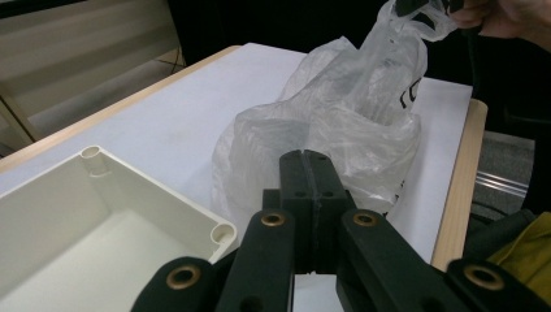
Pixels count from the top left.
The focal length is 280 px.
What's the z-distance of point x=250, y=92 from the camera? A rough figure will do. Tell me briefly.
Seen from the camera, point x=250, y=92 lies at a depth of 517 millimetres.
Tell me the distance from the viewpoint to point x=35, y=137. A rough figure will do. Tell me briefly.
The distance from the camera to point x=35, y=137 is 1349 millimetres.
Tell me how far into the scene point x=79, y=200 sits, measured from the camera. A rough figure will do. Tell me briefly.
From the lens, point x=79, y=200 is about 284 millimetres away.
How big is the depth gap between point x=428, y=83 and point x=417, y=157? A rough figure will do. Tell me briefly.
Relative to point x=417, y=157, point x=428, y=83 is further back by 149 millimetres.
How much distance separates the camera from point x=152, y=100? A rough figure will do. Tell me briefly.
The distance between the lens and point x=152, y=100 is 505 millimetres.
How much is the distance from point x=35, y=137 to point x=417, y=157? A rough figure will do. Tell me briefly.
The direct distance between point x=35, y=137 and point x=417, y=157 works out to 1666 millimetres.
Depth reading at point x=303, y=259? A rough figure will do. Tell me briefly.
From the viewpoint of this photo, point x=303, y=259 is 83 millimetres away.
